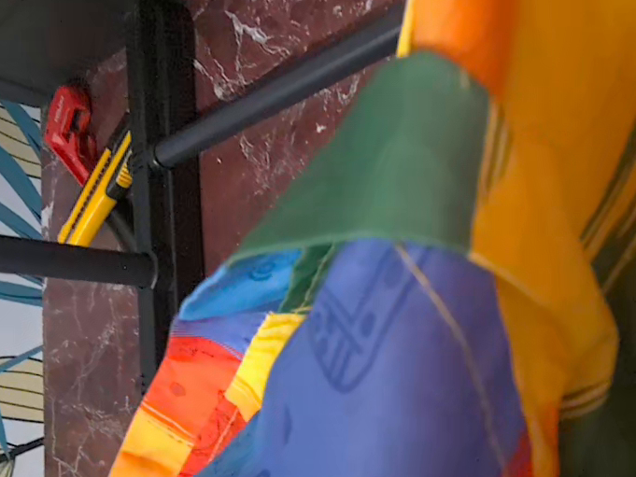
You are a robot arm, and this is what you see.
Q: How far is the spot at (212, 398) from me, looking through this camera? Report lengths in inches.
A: From the lens, the spot at (212, 398) is about 8.4 in away.
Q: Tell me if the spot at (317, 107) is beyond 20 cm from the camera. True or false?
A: true
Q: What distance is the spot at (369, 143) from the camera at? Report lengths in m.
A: From the lens, the spot at (369, 143) is about 0.078 m away.
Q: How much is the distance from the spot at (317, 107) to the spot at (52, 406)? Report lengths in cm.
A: The direct distance between the spot at (317, 107) and the spot at (52, 406) works out to 40.7 cm.
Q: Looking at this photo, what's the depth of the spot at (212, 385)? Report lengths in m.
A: From where the picture was taken, the spot at (212, 385) is about 0.213 m away.
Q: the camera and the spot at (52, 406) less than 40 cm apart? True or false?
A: false
